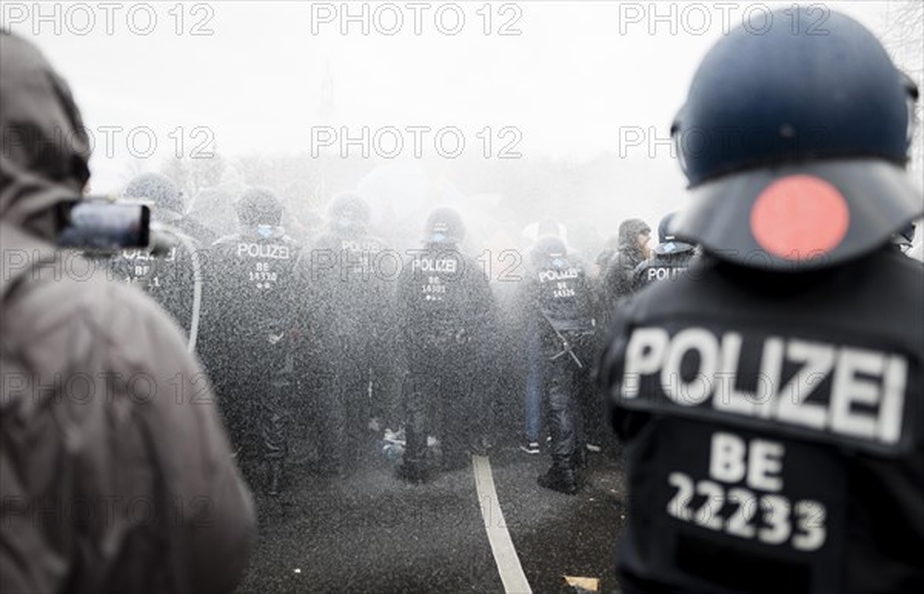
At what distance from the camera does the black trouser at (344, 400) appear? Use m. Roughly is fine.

Estimated at 4.4 meters.

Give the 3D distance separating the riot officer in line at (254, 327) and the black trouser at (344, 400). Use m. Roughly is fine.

Approximately 0.7 meters.

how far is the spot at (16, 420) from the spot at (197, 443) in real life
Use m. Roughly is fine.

~0.3 meters

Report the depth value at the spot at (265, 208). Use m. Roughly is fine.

Close to 4.1 meters.

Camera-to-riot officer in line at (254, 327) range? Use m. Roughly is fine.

About 4.0 meters from the camera.

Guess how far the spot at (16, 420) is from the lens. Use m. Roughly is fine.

Looks like 1.5 meters.

